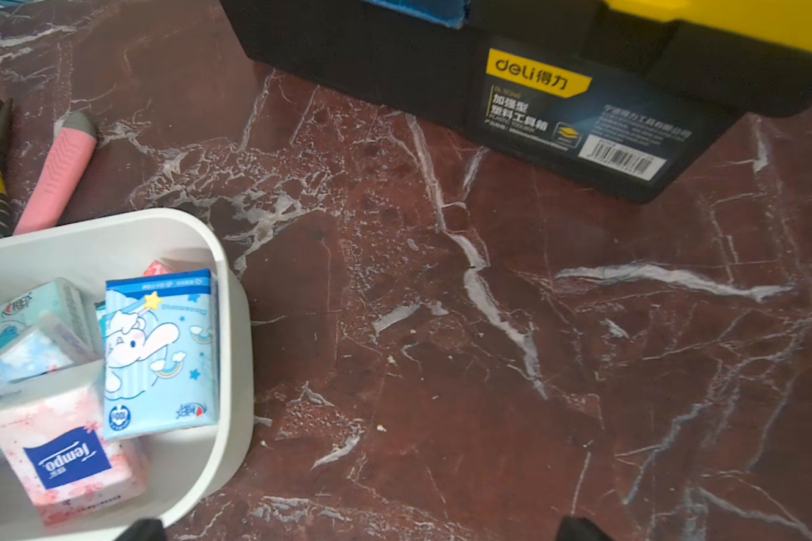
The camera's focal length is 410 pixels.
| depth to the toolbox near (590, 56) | 18.8 cm |
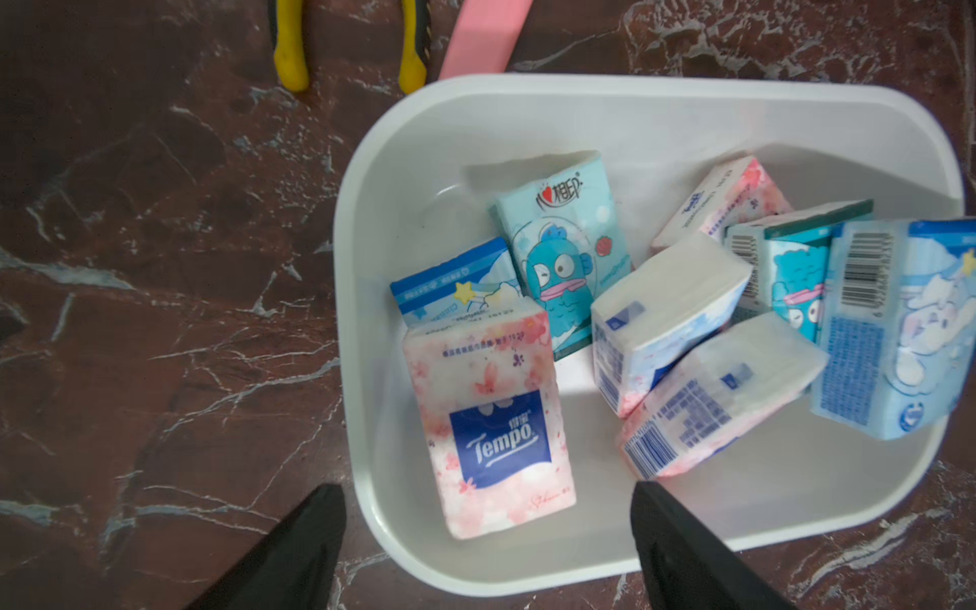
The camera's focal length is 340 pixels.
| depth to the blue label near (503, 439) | 12.5 cm |
